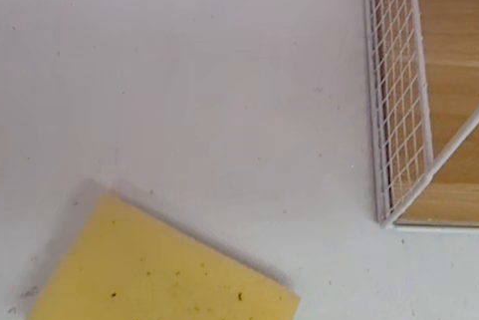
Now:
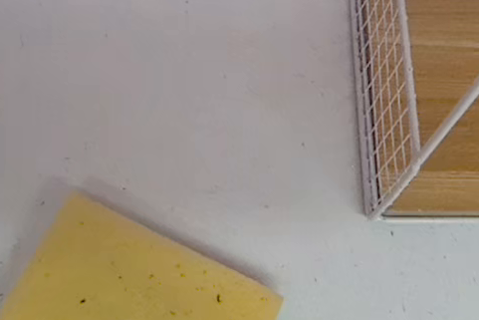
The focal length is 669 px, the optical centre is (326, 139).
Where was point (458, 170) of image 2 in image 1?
[467, 183]
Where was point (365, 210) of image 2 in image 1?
[378, 218]
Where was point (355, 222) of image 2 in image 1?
[368, 229]
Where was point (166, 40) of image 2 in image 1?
[193, 53]
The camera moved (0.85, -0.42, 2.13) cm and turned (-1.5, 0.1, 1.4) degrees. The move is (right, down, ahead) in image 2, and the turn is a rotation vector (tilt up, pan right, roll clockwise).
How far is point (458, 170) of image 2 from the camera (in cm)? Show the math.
In image 1: (467, 183)
Lens distortion: small
Corrected for the turn = (467, 183) rotated by (1.5, -0.1, -1.4) degrees = (466, 162)
Disparity in x = 466 - 458 = 8 px, too small to triangulate
Estimated depth ~ 37.4 cm
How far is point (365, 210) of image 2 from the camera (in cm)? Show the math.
In image 1: (378, 218)
Lens distortion: small, but non-square pixels can throw off triangulation
Estimated depth ~ 36.7 cm
